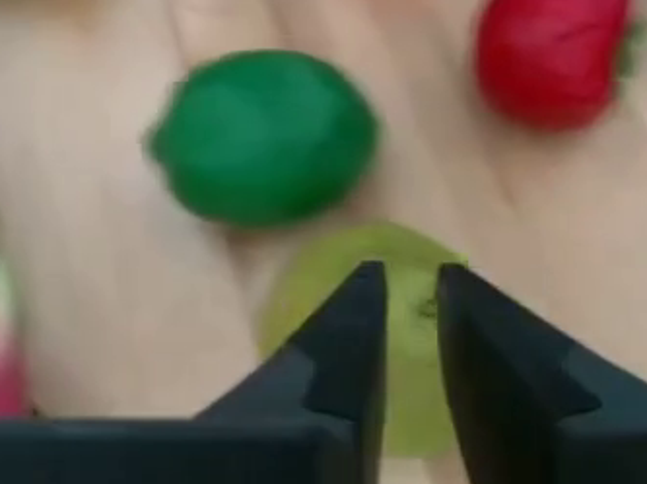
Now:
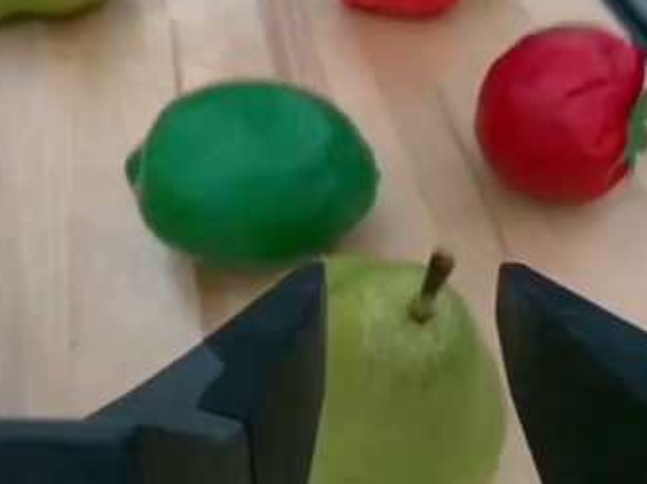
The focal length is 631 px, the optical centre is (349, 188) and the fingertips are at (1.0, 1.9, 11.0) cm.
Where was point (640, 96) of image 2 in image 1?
[627, 29]
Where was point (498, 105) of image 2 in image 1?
[491, 49]
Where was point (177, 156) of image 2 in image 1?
[199, 137]
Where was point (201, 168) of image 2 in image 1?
[222, 147]
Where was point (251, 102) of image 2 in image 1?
[260, 73]
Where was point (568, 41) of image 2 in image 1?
out of view
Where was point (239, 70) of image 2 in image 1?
[235, 16]
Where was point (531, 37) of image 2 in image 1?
out of view
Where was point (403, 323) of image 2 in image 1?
[420, 322]
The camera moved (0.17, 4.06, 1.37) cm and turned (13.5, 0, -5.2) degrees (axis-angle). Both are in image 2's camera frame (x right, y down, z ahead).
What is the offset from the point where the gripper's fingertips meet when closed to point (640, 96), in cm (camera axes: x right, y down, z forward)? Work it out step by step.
Same point in image 1: (627, 29)
Lens distortion: small
Corrected for the turn = (627, 29) rotated by (-13.5, 0, 5.2) degrees = (626, 206)
Disparity in y = 206 - 96 = 110 px
Pixels from centre = 206 - 188 = 18 px
Depth = (focal length * move down - pixels from centre * move ahead) / disparity = (631 * 4.06 - 18 * 1.37) / 110 = (2561.86 - 24.66) / 110 = 2537.2 / 110 = 23.1 cm
Right of the camera = (x - centre x) * depth / focal length = (640 - 349) * 23.1 / 631 = 10.7 cm
Down from the camera = (y - centre y) * depth / focal length = (96 - 188) * 23.1 / 631 = -3.4 cm
Offset = (right, down, depth) - fingertips = (10.7, -3.4, 23.1) - (1.0, 1.9, 11.0) = (9.7, -5.3, 12.1) cm
Would closing now pinch that exact spot? no
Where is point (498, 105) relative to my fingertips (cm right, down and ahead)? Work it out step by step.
Same point in image 1: (491, 49)
Lens distortion: small
Corrected for the turn = (491, 49) rotated by (-13.5, 0, 5.2) degrees = (493, 213)
Disparity in y = 213 - 105 = 108 px
Pixels from centre = 213 - 188 = 25 px
Depth = (focal length * move down - pixels from centre * move ahead) / disparity = (631 * 4.06 - 25 * 1.37) / 108 = (2561.86 - 34.25) / 108 = 2527.61 / 108 = 23.4 cm
Right of the camera = (x - centre x) * depth / focal length = (498 - 349) * 23.4 / 631 = 5.5 cm
Down from the camera = (y - centre y) * depth / focal length = (105 - 188) * 23.4 / 631 = -3.1 cm
Offset = (right, down, depth) - fingertips = (5.5, -3.1, 23.4) - (1.0, 1.9, 11.0) = (4.5, -5.0, 12.4) cm
Would closing now pinch that exact spot? no
